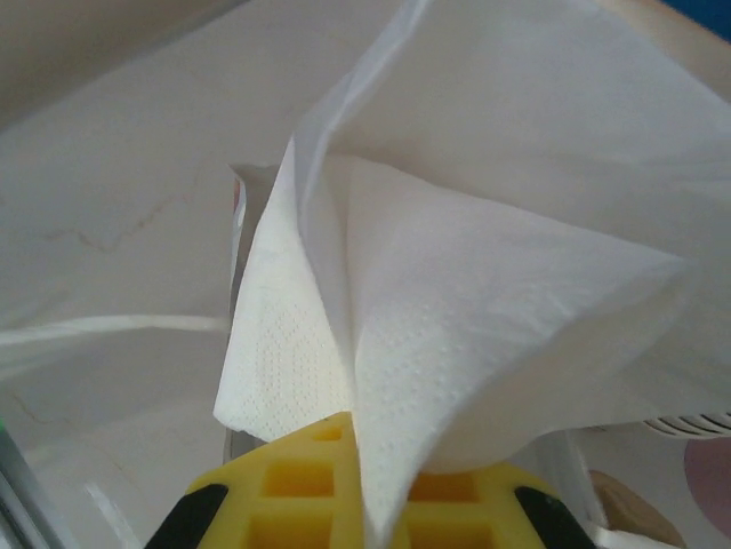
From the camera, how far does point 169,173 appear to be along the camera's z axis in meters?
0.488

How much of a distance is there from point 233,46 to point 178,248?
286 mm

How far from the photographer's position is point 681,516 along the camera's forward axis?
1.247 ft

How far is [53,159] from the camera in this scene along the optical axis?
1.601 ft

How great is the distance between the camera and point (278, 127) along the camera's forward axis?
519 millimetres

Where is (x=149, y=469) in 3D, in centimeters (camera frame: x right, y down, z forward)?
(-18.1, 16.4, 37.5)

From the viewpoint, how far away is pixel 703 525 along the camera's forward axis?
0.378 m

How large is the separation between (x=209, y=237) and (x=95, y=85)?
259 millimetres

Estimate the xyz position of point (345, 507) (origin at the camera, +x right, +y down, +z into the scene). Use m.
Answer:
(-0.002, 0.031, 0.059)

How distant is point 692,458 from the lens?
0.390 meters

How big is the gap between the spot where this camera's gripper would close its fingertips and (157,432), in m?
0.359

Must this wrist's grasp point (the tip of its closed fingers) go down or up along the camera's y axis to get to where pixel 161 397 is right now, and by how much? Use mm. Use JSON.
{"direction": "down", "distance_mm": 76}

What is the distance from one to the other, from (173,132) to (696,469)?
61.7 centimetres

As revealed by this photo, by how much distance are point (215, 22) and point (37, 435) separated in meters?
0.514

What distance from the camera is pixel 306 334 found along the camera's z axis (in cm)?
11.0

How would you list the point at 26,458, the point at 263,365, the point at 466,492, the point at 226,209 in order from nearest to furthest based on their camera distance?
the point at 466,492 < the point at 263,365 < the point at 26,458 < the point at 226,209

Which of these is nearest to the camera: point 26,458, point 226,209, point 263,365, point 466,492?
point 466,492

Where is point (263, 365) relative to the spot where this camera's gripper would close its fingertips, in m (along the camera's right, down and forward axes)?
(-0.027, -0.010, 0.023)

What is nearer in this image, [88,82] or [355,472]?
[355,472]

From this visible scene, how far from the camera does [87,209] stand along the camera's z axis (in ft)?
1.530

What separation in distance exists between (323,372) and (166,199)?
43.2 cm

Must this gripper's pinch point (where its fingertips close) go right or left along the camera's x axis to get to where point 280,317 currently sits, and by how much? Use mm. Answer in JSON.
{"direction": "left", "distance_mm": 23}

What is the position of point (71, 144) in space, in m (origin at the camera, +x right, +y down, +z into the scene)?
(-0.326, -0.145, 0.497)

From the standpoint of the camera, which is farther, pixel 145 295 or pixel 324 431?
pixel 145 295

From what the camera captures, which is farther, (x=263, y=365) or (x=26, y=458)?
(x=26, y=458)

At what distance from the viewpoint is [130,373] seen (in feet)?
1.325

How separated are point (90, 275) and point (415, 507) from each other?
0.469 meters
